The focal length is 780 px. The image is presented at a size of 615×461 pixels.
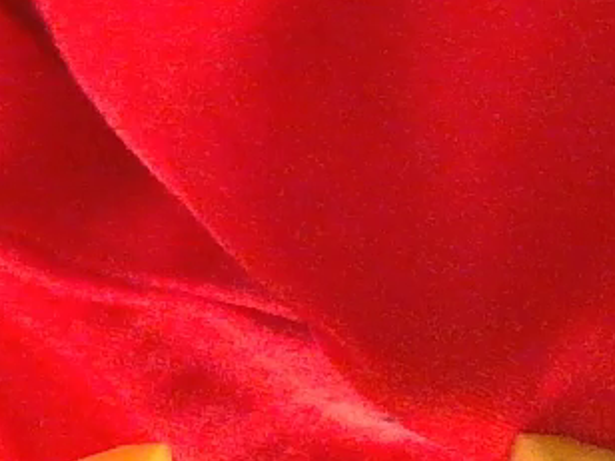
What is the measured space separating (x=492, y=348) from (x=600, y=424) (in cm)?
1.5

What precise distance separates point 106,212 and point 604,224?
6.2 centimetres

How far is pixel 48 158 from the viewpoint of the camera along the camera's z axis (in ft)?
0.340

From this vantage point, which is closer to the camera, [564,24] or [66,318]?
[564,24]

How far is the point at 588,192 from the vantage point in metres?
0.084

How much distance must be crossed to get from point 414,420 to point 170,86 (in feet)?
0.167

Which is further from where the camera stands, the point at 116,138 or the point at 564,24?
the point at 116,138

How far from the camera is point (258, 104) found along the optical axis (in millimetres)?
91

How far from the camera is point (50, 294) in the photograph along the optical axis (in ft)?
0.369

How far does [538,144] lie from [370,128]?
0.019m

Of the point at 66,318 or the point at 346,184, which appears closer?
the point at 346,184

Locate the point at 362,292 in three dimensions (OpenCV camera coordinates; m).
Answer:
(0.007, 0.007, 0.095)

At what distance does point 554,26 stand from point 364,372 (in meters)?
0.047

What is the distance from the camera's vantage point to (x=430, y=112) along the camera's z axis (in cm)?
8.6

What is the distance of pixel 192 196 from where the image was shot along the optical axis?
96 mm

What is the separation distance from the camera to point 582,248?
86mm

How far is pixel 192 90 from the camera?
0.091 m

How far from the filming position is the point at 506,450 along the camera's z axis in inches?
3.85

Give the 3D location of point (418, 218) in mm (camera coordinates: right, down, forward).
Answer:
(13, -1, 91)

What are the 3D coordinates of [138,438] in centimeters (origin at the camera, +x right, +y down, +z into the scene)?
(-2.5, 3.0, 11.8)

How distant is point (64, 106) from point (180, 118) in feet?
0.061
